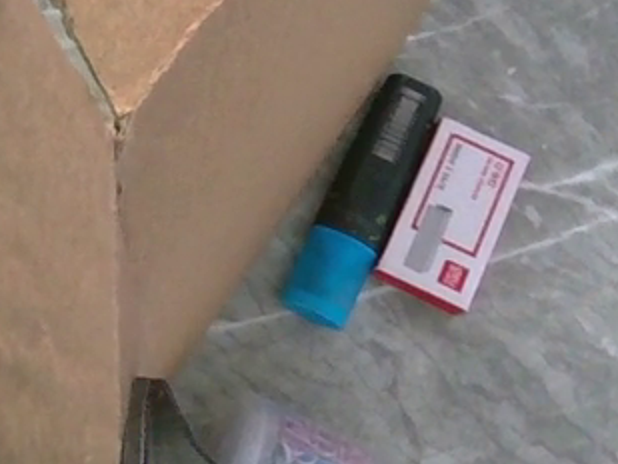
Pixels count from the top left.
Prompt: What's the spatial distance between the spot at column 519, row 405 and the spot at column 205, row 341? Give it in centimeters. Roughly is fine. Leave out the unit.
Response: 12

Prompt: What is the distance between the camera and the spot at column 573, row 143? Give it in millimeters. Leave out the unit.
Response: 379

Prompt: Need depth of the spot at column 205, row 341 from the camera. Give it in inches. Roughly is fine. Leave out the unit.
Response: 13

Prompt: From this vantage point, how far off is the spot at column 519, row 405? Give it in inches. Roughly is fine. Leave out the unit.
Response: 14

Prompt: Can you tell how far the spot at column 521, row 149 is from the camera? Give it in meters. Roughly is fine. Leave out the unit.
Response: 0.37

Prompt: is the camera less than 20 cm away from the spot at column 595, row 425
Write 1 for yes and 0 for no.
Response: 0

